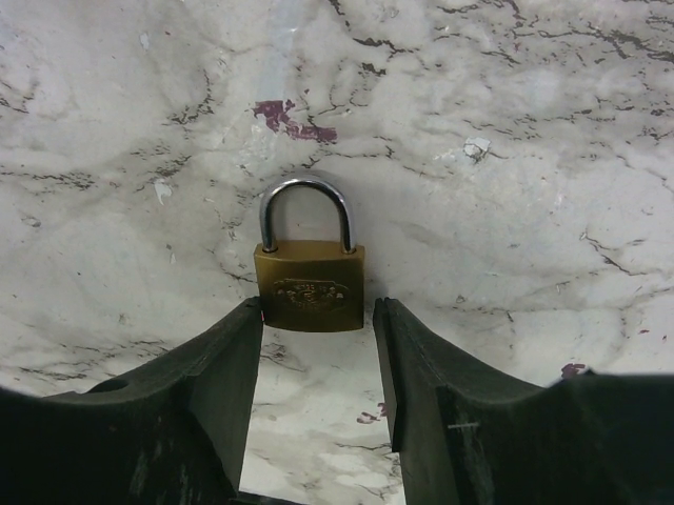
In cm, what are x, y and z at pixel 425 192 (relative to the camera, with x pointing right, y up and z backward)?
(2.7, 2.0, -13.2)

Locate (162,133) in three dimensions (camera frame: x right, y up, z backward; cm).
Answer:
(-5.5, 3.8, -12.6)

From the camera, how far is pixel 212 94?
0.12 meters

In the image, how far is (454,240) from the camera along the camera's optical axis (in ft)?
0.46

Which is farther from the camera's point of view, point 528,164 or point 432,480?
point 528,164

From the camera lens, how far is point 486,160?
0.411 ft

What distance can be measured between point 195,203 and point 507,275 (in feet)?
0.36

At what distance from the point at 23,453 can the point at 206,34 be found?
0.11 meters

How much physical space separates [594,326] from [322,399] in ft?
0.38

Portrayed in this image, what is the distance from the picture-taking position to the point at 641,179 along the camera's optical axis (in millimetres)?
125

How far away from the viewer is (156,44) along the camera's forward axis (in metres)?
0.11

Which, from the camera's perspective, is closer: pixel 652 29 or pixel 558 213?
pixel 652 29

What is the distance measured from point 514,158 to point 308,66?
67 mm

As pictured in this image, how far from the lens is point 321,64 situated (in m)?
0.11

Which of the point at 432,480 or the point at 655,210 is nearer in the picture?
the point at 432,480

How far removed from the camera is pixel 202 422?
82mm

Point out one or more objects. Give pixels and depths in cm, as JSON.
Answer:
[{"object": "brass padlock", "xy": [310, 286], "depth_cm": 14.3}]

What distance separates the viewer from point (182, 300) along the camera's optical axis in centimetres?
16.1
